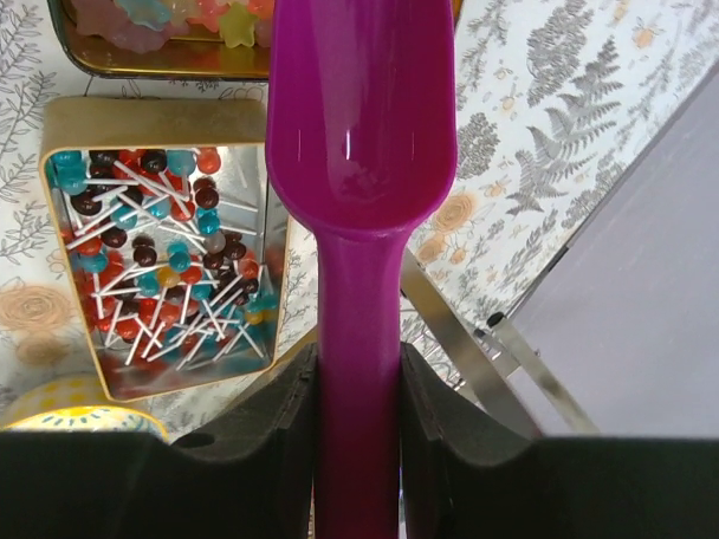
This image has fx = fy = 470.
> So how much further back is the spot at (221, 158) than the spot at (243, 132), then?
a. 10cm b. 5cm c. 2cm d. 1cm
b
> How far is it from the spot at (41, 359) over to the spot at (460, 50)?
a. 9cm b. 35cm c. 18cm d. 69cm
b
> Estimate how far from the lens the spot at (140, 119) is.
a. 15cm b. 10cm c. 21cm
c
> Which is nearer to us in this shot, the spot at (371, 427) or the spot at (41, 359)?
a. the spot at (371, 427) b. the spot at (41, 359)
a
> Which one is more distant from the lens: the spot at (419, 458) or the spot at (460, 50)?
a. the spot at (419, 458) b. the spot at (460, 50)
b
